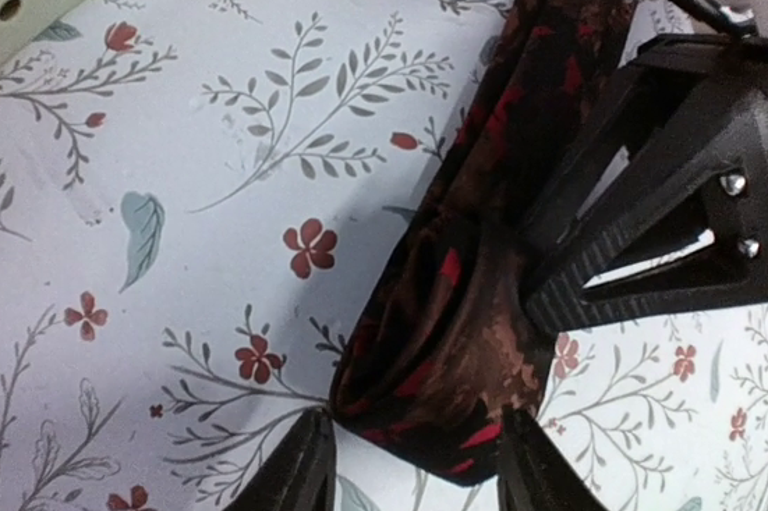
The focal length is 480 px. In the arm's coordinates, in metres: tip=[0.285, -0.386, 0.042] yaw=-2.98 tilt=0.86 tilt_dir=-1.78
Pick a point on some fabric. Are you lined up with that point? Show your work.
Fabric: at (445, 350)
Spot straight below the gripper: (402, 424)
Error right in the image ≈ 0.008 m
Error up in the image ≈ 0.018 m
Image right, in the arm's axes = (cos(yaw), sin(yaw)) = (cos(-2.98), sin(-2.98)) = (-0.987, -0.161)
Image up, in the arm's axes = (-sin(yaw), cos(yaw)) = (0.161, -0.987)
Move = error right * image right + error up * image up = 0.008 * (-0.987, -0.161) + 0.018 * (0.161, -0.987) = (-0.005, -0.019) m
New position = tip + move = (0.285, -0.386) + (-0.005, -0.019) = (0.280, -0.405) m
Length of the move = sqrt((-0.005)^2 + (-0.019)^2) = 0.01965 m
Lined up (within 0.02 m)? 0.01965 < 0.02, so yes
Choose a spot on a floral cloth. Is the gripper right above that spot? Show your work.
Floral cloth: at (206, 158)
Spot straight below the gripper: (402, 424)
Error right in the image ≈ -0.052 m
Error up in the image ≈ 0.070 m
Image right, in the arm's axes = (cos(yaw), sin(yaw)) = (cos(-2.98), sin(-2.98)) = (-0.987, -0.161)
Image up, in the arm's axes = (-sin(yaw), cos(yaw)) = (0.161, -0.987)
Move = error right * image right + error up * image up = -0.052 * (-0.987, -0.161) + 0.070 * (0.161, -0.987) = (0.063, -0.061) m
New position = tip + move = (0.285, -0.386) + (0.063, -0.061) = (0.348, -0.447) m
Length of the move = sqrt(0.063^2 + (-0.061)^2) = 0.088 m
Lined up (within 0.02 m)? 0.088 >= 0.02, so no
